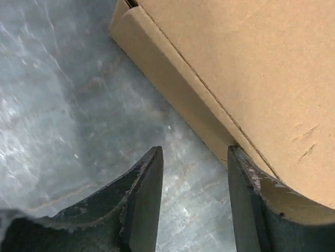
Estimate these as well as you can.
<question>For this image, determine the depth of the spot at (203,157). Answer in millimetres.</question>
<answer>200 millimeters from the camera.</answer>
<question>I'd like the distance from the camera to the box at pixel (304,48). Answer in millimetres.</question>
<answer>146 millimeters, roughly.</answer>
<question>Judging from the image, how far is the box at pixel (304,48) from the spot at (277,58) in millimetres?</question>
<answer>Roughly 18 millimeters.</answer>
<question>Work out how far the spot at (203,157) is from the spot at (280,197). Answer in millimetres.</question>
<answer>Looks like 118 millimeters.</answer>
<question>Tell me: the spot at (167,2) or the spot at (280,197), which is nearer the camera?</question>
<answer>I'd say the spot at (280,197).</answer>
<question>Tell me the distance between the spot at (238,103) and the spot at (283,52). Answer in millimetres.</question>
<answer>36 millimeters</answer>
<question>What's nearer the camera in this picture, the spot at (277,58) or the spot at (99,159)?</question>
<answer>It's the spot at (277,58).</answer>
